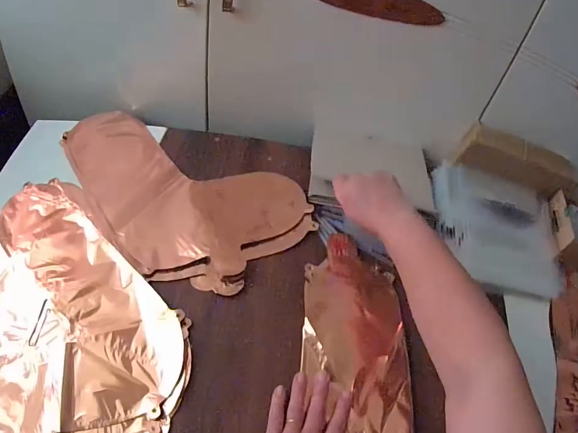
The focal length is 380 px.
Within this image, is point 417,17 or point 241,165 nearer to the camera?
point 417,17

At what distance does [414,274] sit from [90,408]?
36.9 centimetres

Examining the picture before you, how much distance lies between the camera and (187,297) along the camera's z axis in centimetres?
42.7

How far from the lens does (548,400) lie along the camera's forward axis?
15.63 inches

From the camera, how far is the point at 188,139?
0.600 meters

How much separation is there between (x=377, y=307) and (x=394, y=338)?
0.045 meters

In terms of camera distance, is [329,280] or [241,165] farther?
[241,165]

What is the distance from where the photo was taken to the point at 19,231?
1.441 feet

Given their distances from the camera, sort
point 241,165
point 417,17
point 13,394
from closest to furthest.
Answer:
point 13,394
point 417,17
point 241,165

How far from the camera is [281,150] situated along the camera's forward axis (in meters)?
0.604

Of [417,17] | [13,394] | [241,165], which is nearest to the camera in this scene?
[13,394]

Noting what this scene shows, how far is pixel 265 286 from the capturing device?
451mm

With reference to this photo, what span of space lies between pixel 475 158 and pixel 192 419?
557 mm

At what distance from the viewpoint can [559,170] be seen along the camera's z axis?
0.551m

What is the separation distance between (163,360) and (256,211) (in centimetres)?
23.2

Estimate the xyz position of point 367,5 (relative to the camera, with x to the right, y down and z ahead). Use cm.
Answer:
(10.0, -28.7, 44.4)

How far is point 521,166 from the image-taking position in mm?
551

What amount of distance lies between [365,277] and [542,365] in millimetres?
306

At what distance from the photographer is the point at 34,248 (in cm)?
42.8

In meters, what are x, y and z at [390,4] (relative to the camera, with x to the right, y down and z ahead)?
(0.132, -0.291, 0.443)

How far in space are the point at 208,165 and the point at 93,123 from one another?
23.9 centimetres

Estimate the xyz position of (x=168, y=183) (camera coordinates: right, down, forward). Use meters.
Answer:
(-0.173, -0.050, 0.528)
